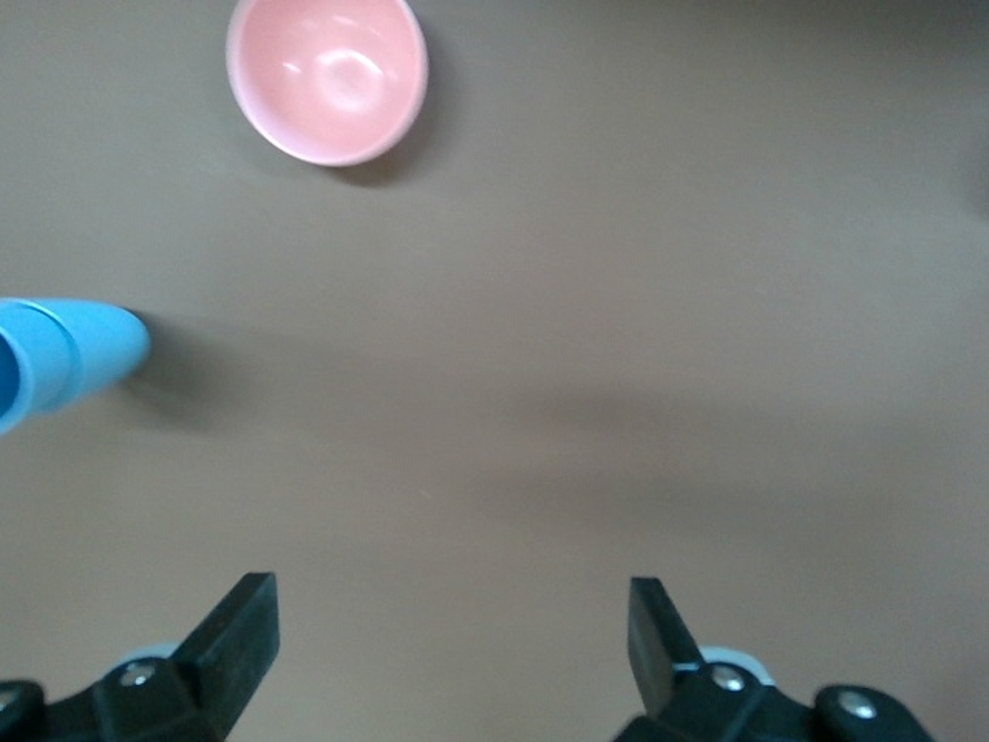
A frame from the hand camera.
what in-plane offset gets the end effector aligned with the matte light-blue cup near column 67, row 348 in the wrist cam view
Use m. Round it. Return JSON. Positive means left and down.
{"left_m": 0.27, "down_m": -0.05}
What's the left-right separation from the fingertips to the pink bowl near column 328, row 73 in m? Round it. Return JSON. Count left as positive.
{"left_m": 0.12}
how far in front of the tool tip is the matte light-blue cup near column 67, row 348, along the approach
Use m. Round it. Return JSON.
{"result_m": 0.24}
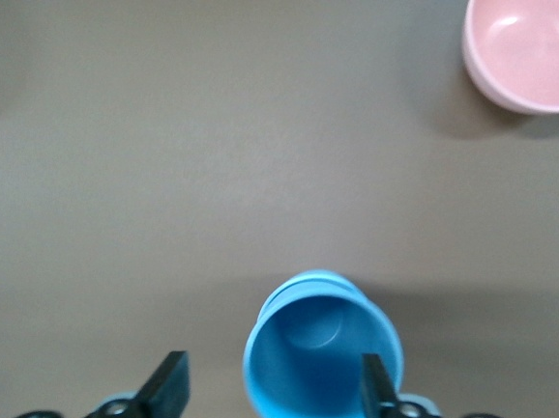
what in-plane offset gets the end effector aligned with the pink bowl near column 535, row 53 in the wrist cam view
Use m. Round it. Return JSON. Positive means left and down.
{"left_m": -0.22, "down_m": -0.20}
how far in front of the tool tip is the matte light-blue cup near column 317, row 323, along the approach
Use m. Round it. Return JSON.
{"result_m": 0.16}
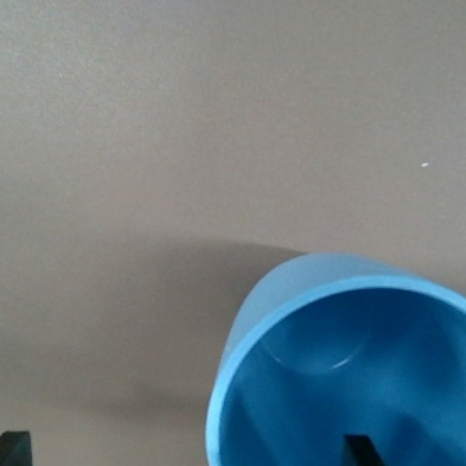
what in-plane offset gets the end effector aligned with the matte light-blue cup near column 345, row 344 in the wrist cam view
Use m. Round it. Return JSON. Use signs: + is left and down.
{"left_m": -0.06, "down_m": -0.01}
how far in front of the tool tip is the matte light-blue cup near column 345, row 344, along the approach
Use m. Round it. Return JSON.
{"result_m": 0.07}
